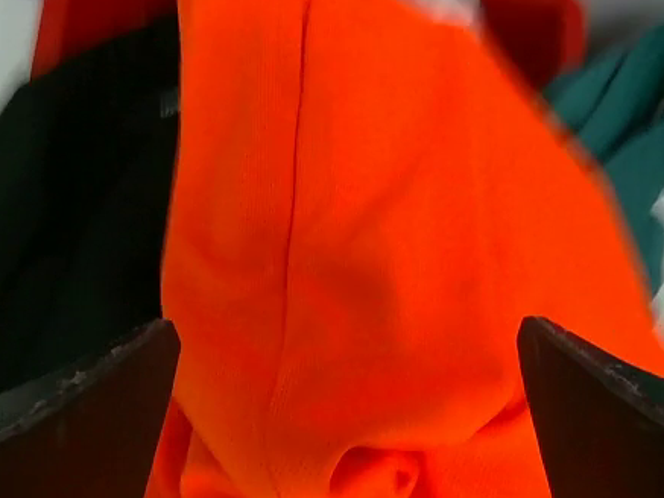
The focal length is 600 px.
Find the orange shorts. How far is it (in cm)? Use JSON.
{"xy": [363, 316], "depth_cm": 19.4}
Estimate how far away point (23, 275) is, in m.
0.277
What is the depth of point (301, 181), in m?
0.203
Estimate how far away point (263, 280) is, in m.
0.201
